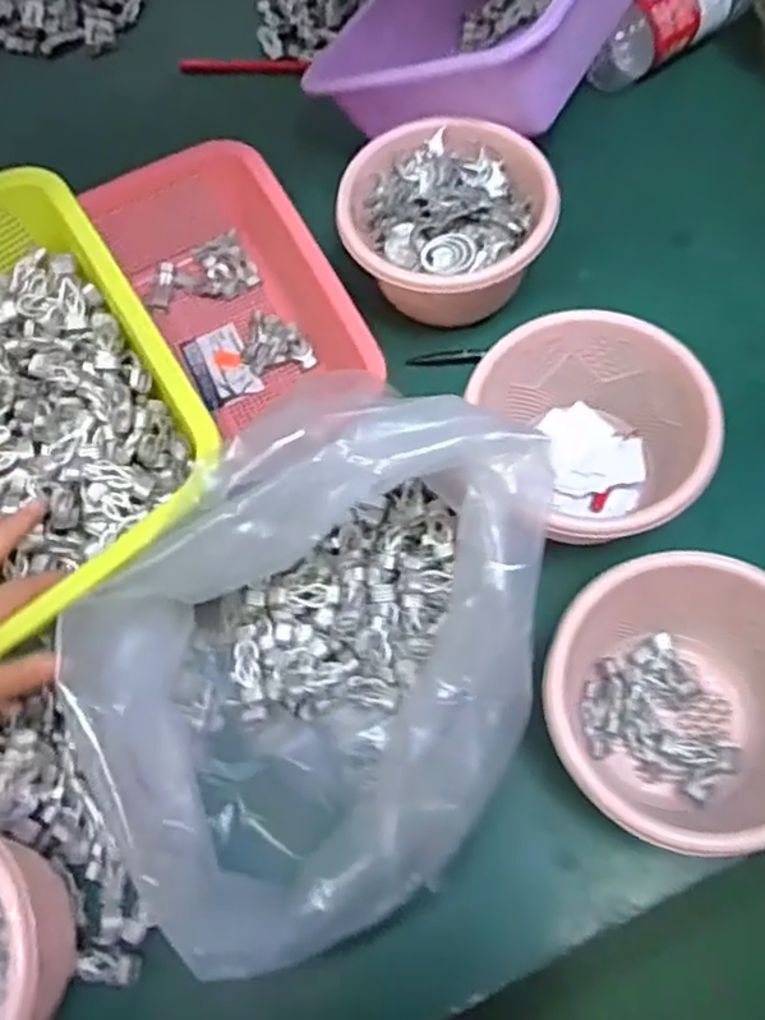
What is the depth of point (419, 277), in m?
0.548
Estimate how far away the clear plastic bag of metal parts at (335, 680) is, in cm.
42.4
